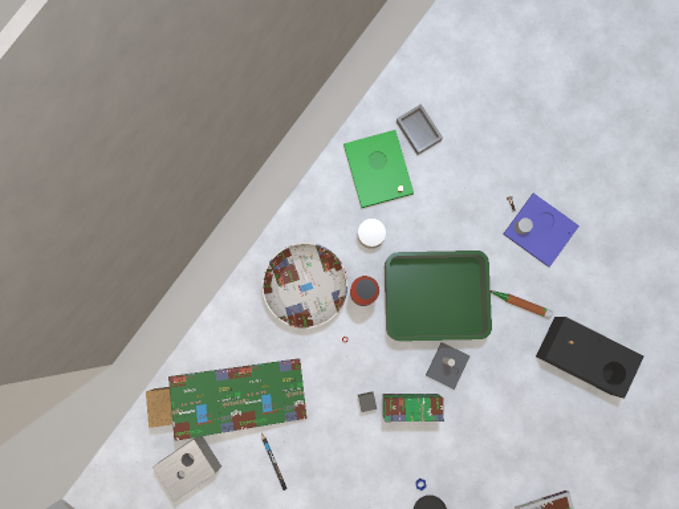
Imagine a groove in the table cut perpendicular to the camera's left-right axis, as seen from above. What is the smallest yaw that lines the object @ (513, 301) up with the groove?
approx. 65°
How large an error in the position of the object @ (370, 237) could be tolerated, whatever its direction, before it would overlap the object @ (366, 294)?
approx. 2 inches
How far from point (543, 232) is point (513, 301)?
approx. 5 inches
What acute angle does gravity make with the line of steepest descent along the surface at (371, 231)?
approx. 90°
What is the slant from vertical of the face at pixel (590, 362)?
approx. 90°
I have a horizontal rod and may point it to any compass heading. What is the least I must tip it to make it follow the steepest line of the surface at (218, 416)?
approx. 19°
